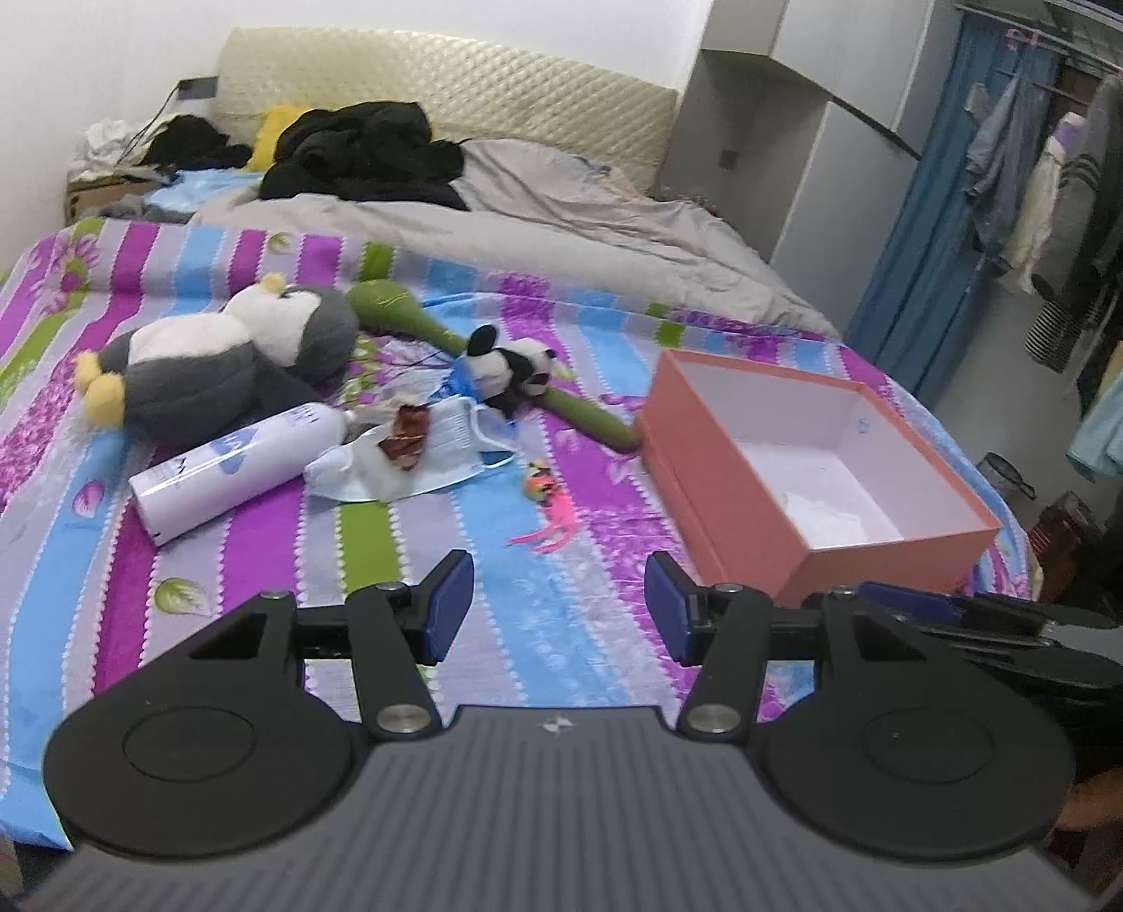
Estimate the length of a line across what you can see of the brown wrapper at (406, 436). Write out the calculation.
Real span ~ 6.1 cm
Opposite edges: (391, 463), (426, 404)
Span in pixels = sqrt((426 - 391)**2 + (463 - 404)**2) = 69 px
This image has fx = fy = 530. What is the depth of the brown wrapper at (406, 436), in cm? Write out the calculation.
Distance from the camera = focal length * real span / span in pixels = 530 * 6.1 / 69 = 46.9 cm
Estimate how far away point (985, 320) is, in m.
1.790
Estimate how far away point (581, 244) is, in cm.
86.9
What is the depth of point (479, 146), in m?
1.133
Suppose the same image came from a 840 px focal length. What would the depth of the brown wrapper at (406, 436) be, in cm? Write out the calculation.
Distance from the camera = focal length * real span / span in pixels = 840 * 6.1 / 69 = 74.3 cm
